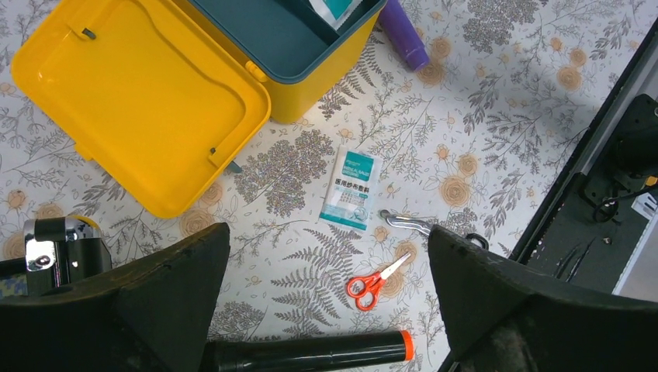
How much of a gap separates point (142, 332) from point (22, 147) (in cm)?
43.3

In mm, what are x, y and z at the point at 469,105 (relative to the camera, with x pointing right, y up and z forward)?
(194, 118, 464)

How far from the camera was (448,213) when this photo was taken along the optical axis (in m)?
0.434

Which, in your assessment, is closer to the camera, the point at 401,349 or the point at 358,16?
the point at 358,16

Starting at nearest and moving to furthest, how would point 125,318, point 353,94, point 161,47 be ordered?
point 125,318 → point 161,47 → point 353,94

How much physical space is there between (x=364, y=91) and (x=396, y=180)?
128 mm

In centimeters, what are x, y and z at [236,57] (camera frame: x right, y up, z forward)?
(-8.7, 12.1, 30.5)

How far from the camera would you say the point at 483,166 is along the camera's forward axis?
45.2 centimetres

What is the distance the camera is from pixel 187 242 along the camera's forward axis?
0.117m

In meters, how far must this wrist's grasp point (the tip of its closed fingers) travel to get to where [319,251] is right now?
0.261

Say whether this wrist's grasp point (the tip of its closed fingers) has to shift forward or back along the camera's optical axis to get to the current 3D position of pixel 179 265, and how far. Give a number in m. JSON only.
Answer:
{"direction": "back", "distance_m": 0.048}

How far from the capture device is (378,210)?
0.423 m

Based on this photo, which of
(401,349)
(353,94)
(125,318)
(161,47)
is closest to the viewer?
(125,318)

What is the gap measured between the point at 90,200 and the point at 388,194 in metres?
0.353

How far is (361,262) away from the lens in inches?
16.11

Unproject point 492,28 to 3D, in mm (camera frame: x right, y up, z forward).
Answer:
(239, 239, 489)

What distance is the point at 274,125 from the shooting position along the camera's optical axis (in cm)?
42.2

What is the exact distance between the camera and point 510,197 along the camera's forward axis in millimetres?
450

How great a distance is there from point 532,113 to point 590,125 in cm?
9.4

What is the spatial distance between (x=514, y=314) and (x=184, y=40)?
0.346m

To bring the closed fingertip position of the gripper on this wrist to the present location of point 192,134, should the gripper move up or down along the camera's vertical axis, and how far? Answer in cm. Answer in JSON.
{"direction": "up", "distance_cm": 7.3}

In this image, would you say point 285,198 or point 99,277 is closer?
point 99,277

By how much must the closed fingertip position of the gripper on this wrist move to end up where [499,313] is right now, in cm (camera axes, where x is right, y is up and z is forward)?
(4.5, -1.3, -6.4)

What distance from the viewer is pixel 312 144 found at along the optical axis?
1.392 feet

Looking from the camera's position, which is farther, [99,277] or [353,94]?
[353,94]

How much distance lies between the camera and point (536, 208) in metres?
0.453

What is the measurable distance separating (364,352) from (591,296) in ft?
1.080
